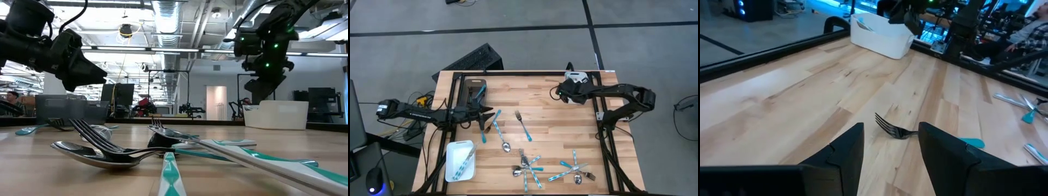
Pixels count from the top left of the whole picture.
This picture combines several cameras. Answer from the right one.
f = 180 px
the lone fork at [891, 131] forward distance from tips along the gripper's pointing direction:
150 millimetres
